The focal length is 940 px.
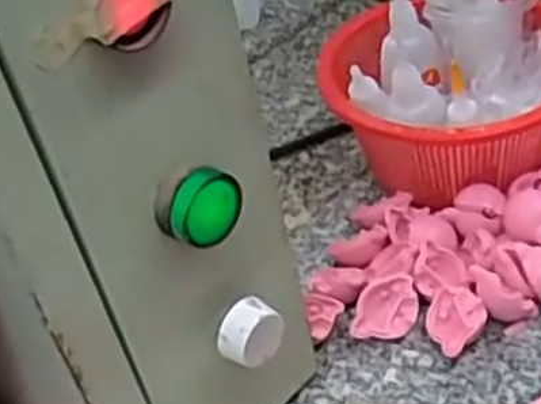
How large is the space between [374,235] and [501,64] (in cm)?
12.7

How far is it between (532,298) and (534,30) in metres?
0.169

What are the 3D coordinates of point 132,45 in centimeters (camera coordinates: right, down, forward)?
(-4.2, -4.8, 29.1)

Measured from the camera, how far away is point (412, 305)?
0.454 m

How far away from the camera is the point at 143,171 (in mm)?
317

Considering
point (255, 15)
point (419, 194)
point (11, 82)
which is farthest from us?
point (255, 15)

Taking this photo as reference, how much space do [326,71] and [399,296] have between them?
133mm

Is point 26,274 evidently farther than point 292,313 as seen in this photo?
No

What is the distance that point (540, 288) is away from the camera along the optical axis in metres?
0.445

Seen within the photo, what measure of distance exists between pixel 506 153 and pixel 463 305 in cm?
9.6

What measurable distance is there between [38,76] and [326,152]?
1.061 feet

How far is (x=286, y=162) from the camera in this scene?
58.6 centimetres

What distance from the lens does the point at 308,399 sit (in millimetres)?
441

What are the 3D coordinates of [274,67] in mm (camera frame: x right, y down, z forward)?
(3, -96, 675)

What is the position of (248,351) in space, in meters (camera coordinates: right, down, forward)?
(-0.008, 0.058, 0.365)

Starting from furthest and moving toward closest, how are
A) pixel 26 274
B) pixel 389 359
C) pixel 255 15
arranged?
pixel 255 15
pixel 389 359
pixel 26 274

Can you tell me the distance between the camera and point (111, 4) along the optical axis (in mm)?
275

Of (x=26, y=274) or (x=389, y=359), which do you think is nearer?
(x=26, y=274)

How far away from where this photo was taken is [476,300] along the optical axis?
0.442m

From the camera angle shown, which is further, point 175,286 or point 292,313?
point 292,313

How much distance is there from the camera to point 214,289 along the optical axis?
0.371m

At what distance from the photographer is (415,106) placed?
0.494m

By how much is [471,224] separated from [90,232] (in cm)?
23.2
